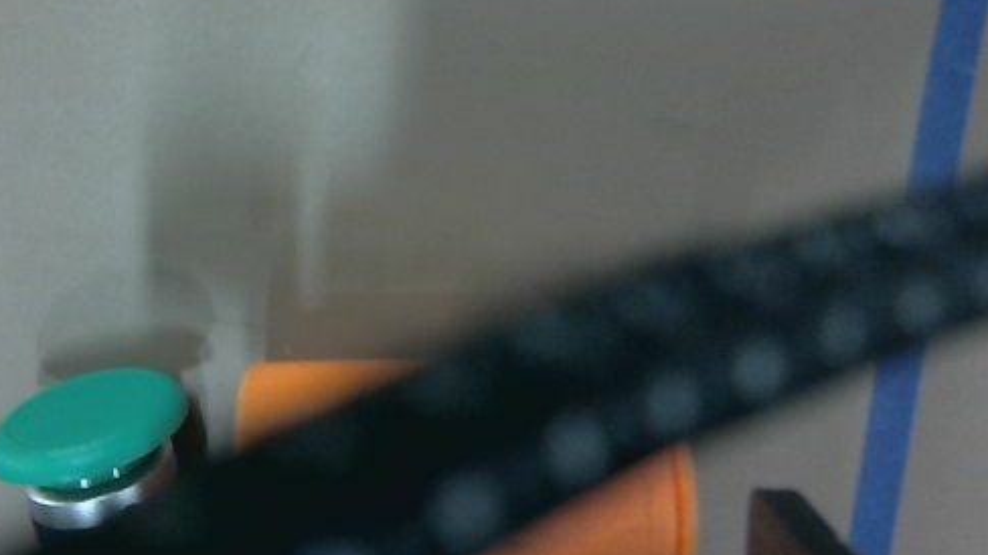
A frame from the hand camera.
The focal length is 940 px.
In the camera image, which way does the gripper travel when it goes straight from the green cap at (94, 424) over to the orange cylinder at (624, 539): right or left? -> Right
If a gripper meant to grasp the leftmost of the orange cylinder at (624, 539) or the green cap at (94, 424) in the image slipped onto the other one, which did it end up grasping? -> The orange cylinder
